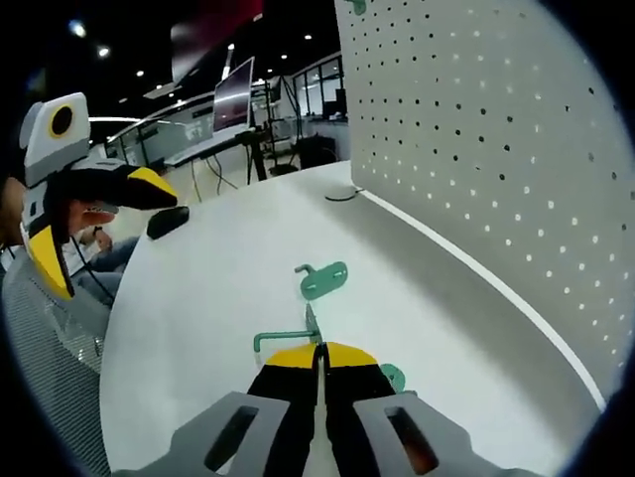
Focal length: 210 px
Q: what's the real distance the spot at pixel (448, 236) to the spot at pixel (417, 268)
A: 6 centimeters.
Q: Measured from the camera, is the spot at pixel (481, 132) farther than the spot at pixel (208, 282)?
A: Nope.
Q: How far into the scene is the spot at pixel (417, 268), counting from the camera?
A: 19 centimeters.
Q: How distant is the spot at pixel (317, 187) from the spot at pixel (315, 369)?
A: 34 centimeters.
Q: Roughly how far is the spot at pixel (393, 161) from the spot at pixel (481, 132) in the actual scene?
A: 13 centimeters.
